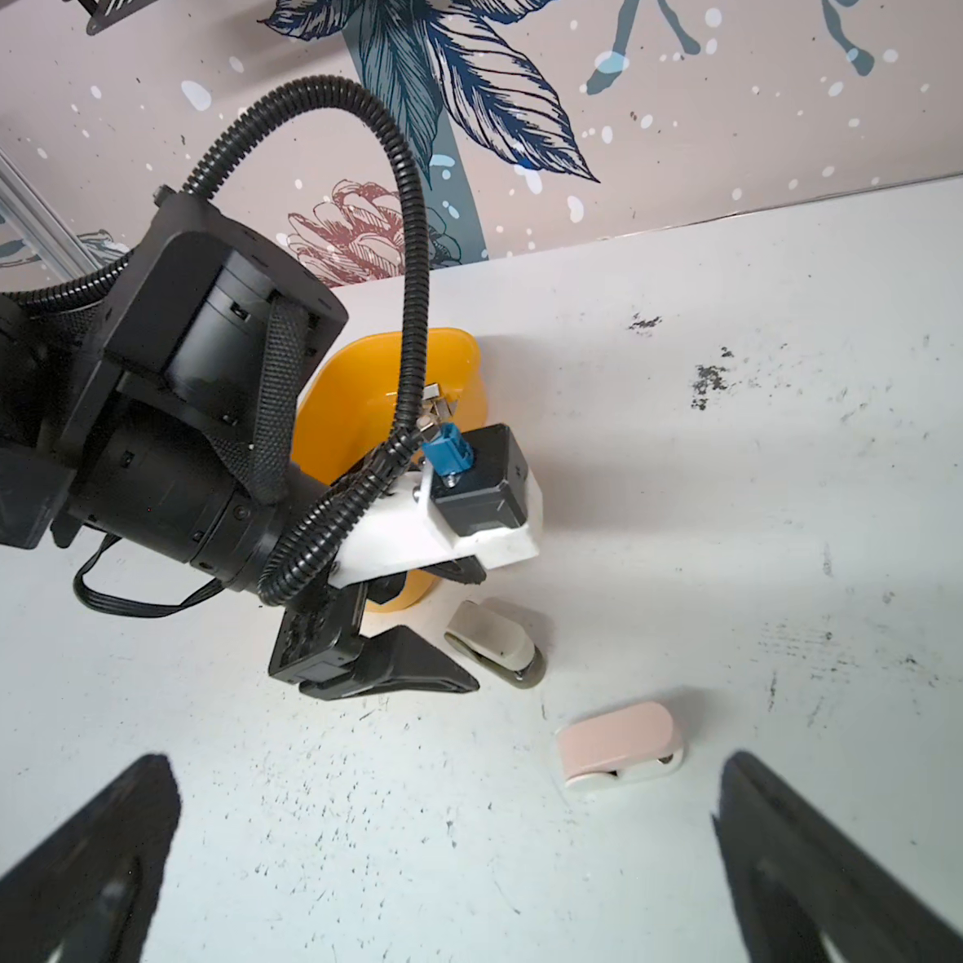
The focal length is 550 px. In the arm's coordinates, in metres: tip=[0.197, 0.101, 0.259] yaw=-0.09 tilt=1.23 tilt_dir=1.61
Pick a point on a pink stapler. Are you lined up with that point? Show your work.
Pink stapler: at (620, 747)
Spot straight below the gripper: (617, 920)
Gap right in the image ≈ 0.019 m
Gap up in the image ≈ 0.062 m
Image right, in the arm's axes = (cos(yaw), sin(yaw)) = (cos(-0.09), sin(-0.09)) = (0.996, -0.090)
Image up, in the arm's axes = (-sin(yaw), cos(yaw)) = (0.090, 0.996)
Move = gap right × image right + gap up × image up = 0.019 × (0.996, -0.090) + 0.062 × (0.090, 0.996) = (0.025, 0.060) m
Target = tip + move = (0.197, 0.101) + (0.025, 0.060) = (0.222, 0.161) m
Distance to move = √(0.025² + 0.060²) = 0.065 m
Lined up (within 0.02 m)? 0.065 ≥ 0.02, so no
